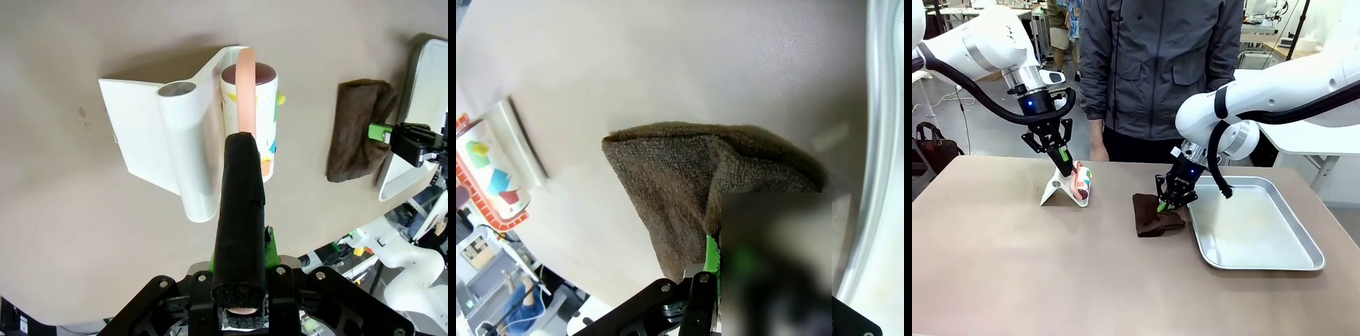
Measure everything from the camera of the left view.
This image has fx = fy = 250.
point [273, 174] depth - 34.5 cm
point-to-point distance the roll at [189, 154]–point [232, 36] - 12.7 cm
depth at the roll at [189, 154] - 16.0 cm
